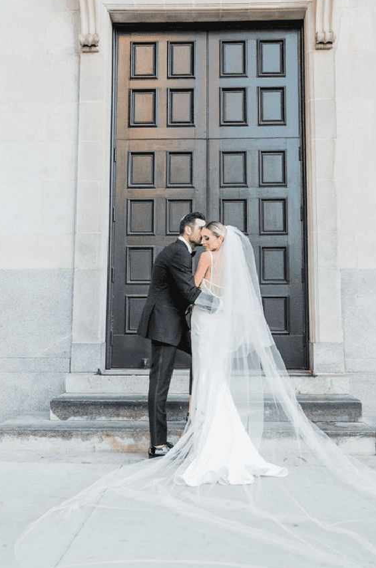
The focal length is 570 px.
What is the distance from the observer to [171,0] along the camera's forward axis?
7426 mm

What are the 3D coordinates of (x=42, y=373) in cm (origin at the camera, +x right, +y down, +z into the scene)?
(-181, 112, 730)

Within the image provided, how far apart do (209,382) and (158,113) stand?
4117 millimetres

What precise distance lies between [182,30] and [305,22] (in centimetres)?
168

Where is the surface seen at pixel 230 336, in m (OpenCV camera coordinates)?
(0.39, 0.48, 5.29)

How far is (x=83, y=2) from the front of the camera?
7.28 meters

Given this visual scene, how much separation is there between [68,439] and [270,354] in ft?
7.69

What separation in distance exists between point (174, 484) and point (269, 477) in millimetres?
837

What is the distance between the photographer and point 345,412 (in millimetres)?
6261

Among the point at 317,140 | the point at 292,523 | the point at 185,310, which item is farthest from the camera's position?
the point at 317,140

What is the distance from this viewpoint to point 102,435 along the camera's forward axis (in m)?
6.01

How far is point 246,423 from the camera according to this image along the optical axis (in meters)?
5.19

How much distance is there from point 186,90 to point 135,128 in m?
0.87

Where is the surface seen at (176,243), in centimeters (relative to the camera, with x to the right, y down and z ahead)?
(-11, -40, 564)

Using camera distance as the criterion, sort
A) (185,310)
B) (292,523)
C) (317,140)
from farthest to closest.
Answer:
(317,140)
(185,310)
(292,523)

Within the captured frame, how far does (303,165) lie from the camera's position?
7.56 metres

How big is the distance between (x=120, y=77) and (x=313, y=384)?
4807mm

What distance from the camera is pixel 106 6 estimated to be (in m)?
7.47

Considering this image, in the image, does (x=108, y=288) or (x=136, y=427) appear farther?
(x=108, y=288)

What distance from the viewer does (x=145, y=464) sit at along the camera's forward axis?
16.8ft

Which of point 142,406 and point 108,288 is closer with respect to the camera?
point 142,406

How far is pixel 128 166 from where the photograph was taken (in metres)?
7.74

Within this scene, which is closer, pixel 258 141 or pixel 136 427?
pixel 136 427
